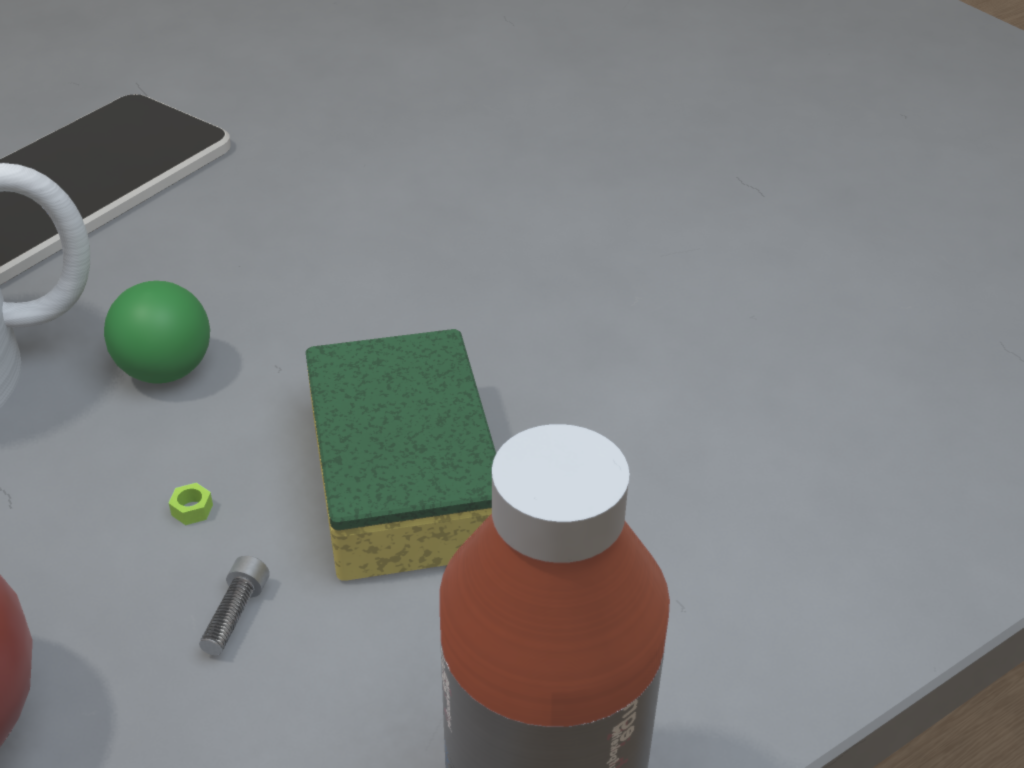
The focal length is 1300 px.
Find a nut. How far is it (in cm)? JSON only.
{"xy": [187, 497], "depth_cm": 46.3}
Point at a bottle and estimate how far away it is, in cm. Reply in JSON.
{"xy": [553, 615], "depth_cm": 28.8}
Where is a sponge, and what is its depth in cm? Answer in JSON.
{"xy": [400, 450], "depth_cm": 44.1}
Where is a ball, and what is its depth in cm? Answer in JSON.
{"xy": [157, 331], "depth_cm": 48.7}
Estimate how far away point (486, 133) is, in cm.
66.1
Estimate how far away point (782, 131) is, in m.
0.666
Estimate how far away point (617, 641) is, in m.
0.293
